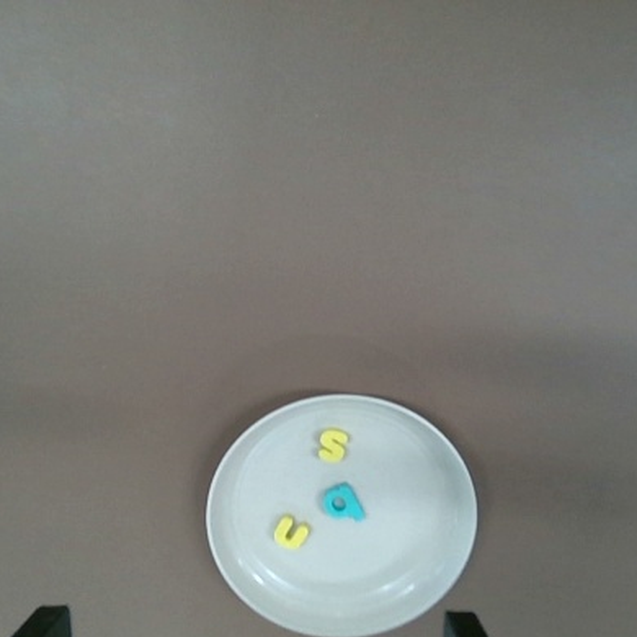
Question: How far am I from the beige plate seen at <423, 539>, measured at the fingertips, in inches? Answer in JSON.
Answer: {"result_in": 13.5}

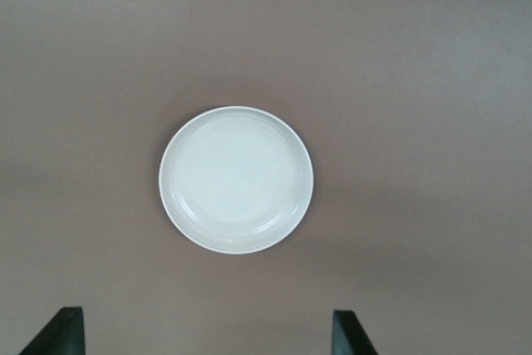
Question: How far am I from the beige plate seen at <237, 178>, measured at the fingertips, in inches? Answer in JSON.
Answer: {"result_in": 15.8}

